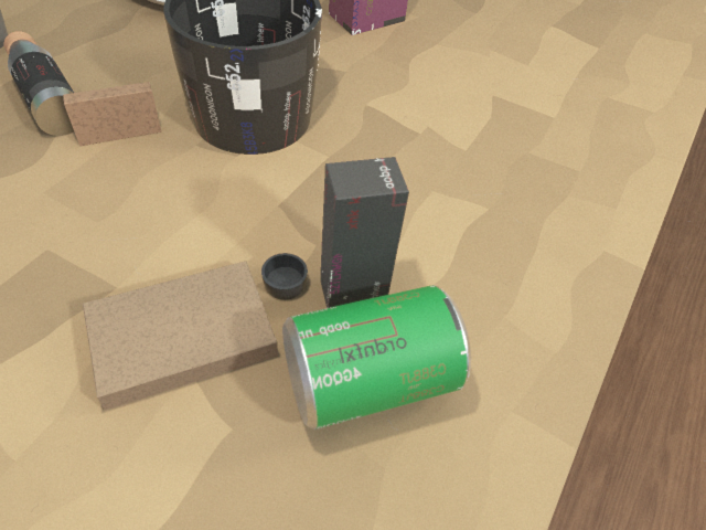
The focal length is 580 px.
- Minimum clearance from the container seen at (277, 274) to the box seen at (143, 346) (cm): 0.7
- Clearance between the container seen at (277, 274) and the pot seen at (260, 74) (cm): 13.8
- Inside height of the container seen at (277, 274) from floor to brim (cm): 1.3
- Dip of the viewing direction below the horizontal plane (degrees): 51
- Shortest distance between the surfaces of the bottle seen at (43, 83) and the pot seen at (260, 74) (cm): 9.5
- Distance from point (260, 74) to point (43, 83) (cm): 21.6
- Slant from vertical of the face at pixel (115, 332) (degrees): 90
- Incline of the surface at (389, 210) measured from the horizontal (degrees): 90
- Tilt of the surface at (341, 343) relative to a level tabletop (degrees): 10
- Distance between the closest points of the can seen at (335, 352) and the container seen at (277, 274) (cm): 4.7
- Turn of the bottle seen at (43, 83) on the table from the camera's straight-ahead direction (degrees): 39
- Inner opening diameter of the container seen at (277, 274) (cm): 3.2
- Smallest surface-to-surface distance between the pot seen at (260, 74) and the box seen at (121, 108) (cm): 2.7
